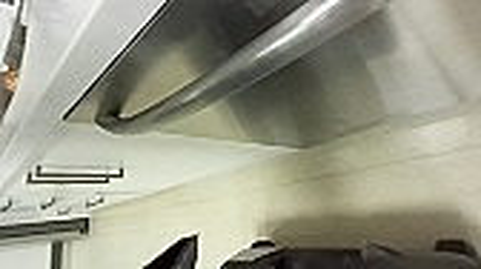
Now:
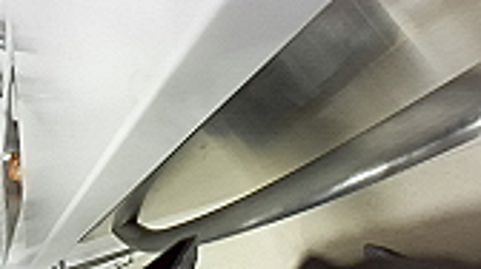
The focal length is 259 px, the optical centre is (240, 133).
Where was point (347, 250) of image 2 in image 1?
[302, 229]
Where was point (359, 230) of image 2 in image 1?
[316, 213]
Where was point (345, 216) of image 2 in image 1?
[307, 198]
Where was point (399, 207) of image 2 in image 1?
[357, 198]
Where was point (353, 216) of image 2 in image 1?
[315, 199]
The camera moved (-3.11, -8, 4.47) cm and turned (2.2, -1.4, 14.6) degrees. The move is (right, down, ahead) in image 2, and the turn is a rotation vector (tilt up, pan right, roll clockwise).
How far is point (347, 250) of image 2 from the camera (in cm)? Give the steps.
Same point in image 1: (302, 229)
Lens distortion: small
Corrected for the turn = (302, 229) rotated by (-2.2, 1.4, -14.6) degrees = (334, 221)
Shift in y = 221 - 250 = -29 px
Pixels from centre = 221 - 133 = 88 px
Depth = (focal length * move down - pixels from centre * move ahead) / shift = (259 * (-8) - 88 * 4.47) / (-29) = (-2072 - 393.36) / (-29) = -2465.36 / (-29) = 85.0 cm
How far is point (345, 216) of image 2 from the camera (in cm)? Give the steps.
Same point in image 1: (307, 198)
Lens distortion: small
Corrected for the turn = (307, 198) rotated by (-2.2, 1.4, -14.6) degrees = (330, 189)
Shift in y = 189 - 216 = -27 px
Pixels from centre = 189 - 133 = 56 px
Depth = (focal length * move down - pixels from centre * move ahead) / shift = (259 * (-8) - 56 * 4.47) / (-27) = (-2072 - 250.32) / (-27) = -2322.32 / (-27) = 86.0 cm
